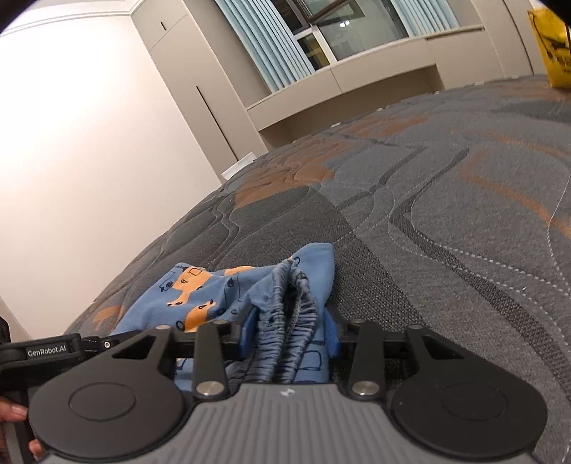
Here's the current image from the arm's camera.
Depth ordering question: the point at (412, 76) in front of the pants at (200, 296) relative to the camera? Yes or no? No.
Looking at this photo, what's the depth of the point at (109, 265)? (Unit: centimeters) Close to 131.9 cm.
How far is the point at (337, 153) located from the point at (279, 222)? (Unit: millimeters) ~328 mm
